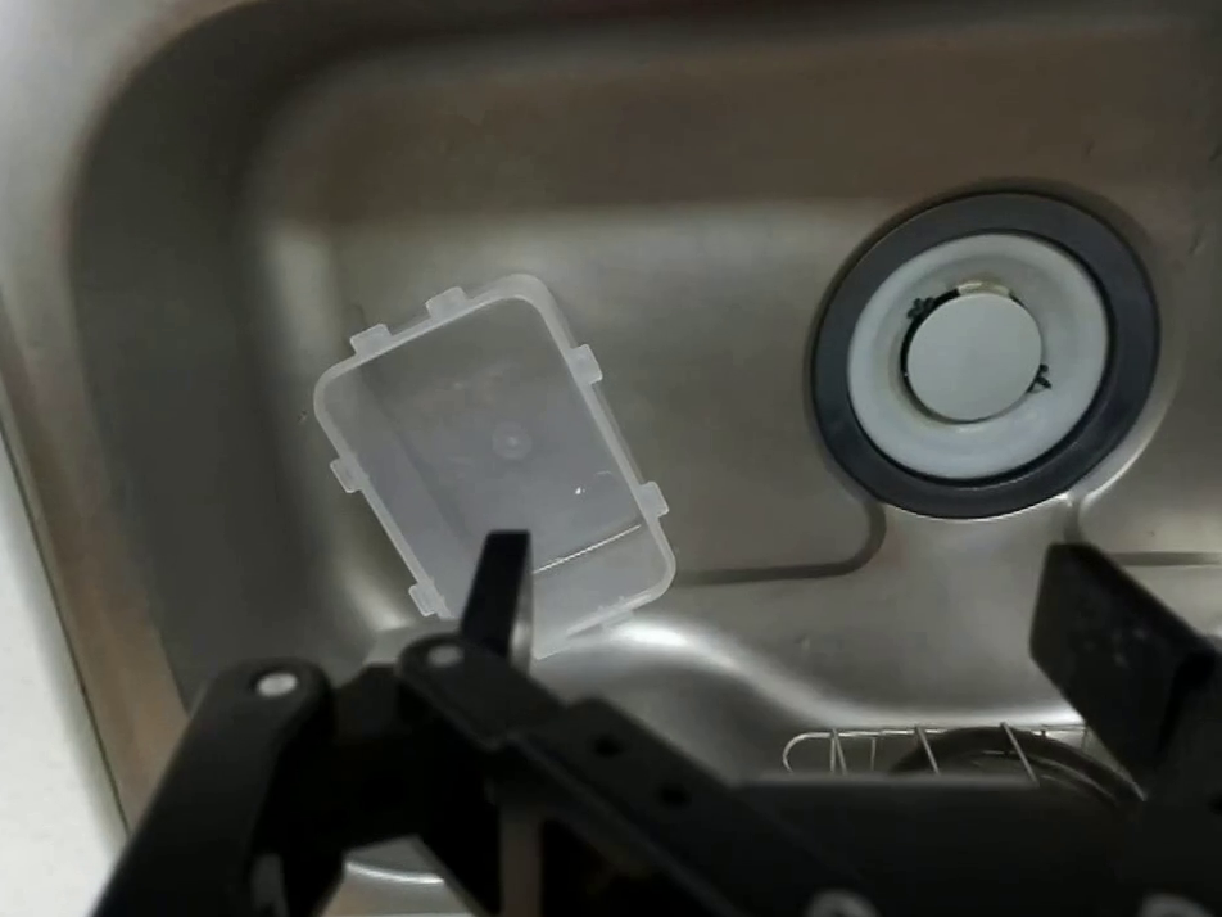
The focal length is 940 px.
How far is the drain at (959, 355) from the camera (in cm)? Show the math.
Real size ≈ 19.1 cm
Endpoints: (813, 355), (1155, 355)
Apparent size = 1155 − 813 = 342 px
Distance from the camera = focal length × real size / apparent size = 940 × 19.1 / 342 = 52.5 cm
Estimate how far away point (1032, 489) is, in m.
0.56
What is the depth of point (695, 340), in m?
0.51
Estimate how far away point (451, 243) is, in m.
0.49
